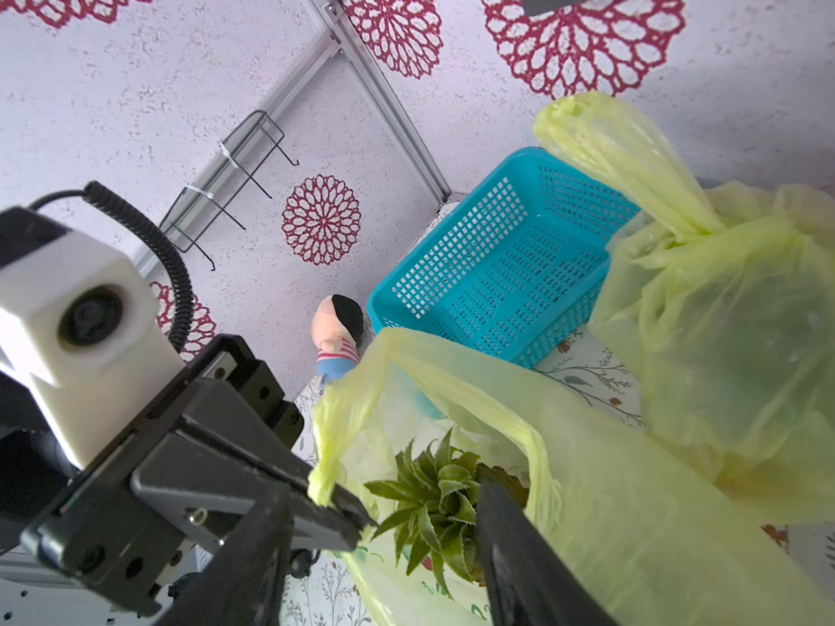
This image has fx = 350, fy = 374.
sideways offset of the pineapple from fingertips:
Right by 3.8 cm.
in-plane offset from the gripper axis to the bag at column 743, row 315:
Right by 18.8 cm; up by 0.1 cm.
the bag at column 743, row 315 distance from lens:
18.6 cm.
